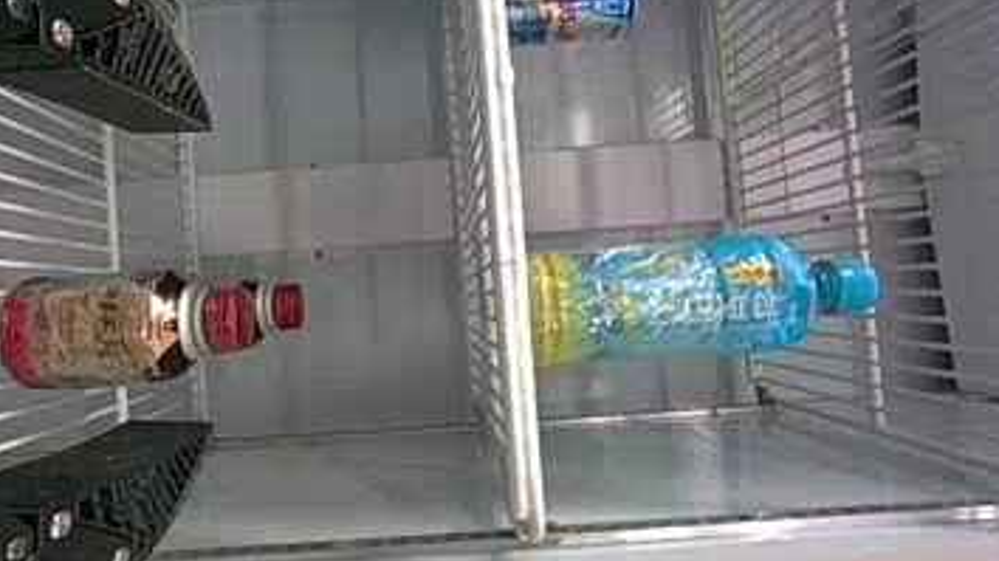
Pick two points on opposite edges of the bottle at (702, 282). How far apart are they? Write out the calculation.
Real size ≈ 5.9 cm
Edge pixels: (699, 243), (709, 349)
Size in the image = √((709 − 699)² + (349 − 243)²) = 106 px
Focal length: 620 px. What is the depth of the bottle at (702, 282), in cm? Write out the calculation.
Depth = focal length × real size ÷ size in the image = 620 × 5.9 ÷ 106 = 34.5 cm
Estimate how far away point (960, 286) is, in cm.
57.4
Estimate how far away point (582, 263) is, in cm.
33.3
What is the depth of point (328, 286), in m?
0.659
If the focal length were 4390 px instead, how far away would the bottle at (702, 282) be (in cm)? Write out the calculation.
Depth = focal length × real size ÷ size in the image = 4390 × 5.9 ÷ 106 = 244.3 cm
